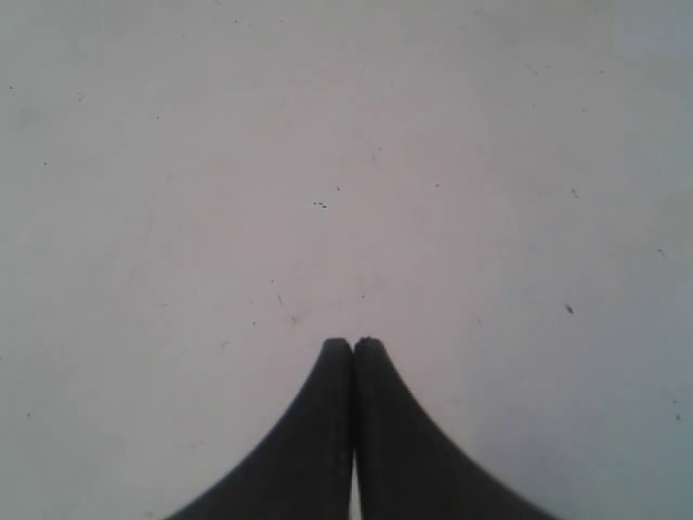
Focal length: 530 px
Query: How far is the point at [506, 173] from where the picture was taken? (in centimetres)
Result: Looks like 29.2 centimetres.
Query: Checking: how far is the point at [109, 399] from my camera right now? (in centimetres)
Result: Somewhere near 22.4 centimetres.
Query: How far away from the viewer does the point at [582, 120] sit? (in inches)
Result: The point at [582, 120] sits about 12.4 inches away.
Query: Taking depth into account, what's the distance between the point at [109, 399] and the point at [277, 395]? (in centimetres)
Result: Around 7.1 centimetres, point to point.
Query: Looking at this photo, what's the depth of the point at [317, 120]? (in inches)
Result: About 13.6 inches.
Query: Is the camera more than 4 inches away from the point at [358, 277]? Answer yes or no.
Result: Yes
